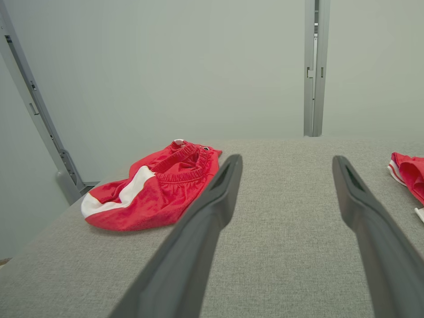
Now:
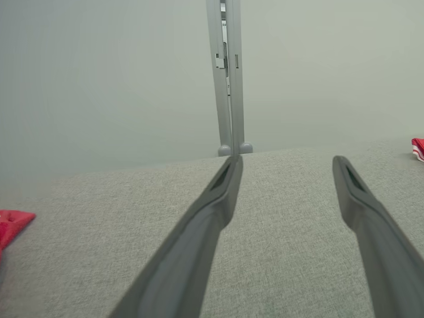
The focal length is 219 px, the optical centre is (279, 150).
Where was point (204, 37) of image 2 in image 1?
[300, 56]
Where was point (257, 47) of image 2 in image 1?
[339, 61]
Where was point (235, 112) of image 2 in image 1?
[316, 111]
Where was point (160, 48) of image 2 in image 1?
[271, 64]
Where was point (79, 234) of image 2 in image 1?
[246, 160]
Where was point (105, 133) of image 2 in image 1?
[229, 121]
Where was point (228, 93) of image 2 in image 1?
[313, 97]
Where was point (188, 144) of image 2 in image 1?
[281, 133]
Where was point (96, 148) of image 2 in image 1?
[222, 131]
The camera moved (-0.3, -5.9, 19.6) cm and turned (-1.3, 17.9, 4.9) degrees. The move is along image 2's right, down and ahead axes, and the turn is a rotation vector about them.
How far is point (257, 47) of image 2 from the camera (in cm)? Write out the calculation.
Same point in image 1: (339, 61)
Lens distortion: small
With the camera's turn undone = (339, 61) rotated by (1.3, -17.9, -4.9) degrees = (262, 56)
Parallax in y = 56 - 47 = 9 px, too small to triangulate
Estimated depth ≈ 59.4 cm
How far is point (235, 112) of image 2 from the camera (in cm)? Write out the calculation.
Same point in image 1: (316, 111)
Lens distortion: small
With the camera's turn undone = (316, 111) rotated by (1.3, -17.9, -4.9) degrees = (243, 106)
Parallax in x = 243 - 235 = 8 px, too small to triangulate
Estimated depth ≈ 65.2 cm
